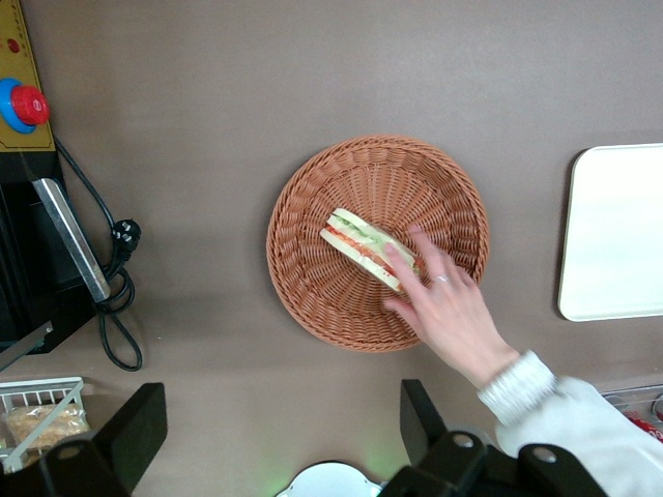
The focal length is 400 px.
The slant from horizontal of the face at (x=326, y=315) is 59 degrees.
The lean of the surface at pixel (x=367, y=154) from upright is 30 degrees.
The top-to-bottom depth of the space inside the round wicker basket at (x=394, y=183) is 43 mm.
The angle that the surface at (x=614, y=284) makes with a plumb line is 89 degrees.
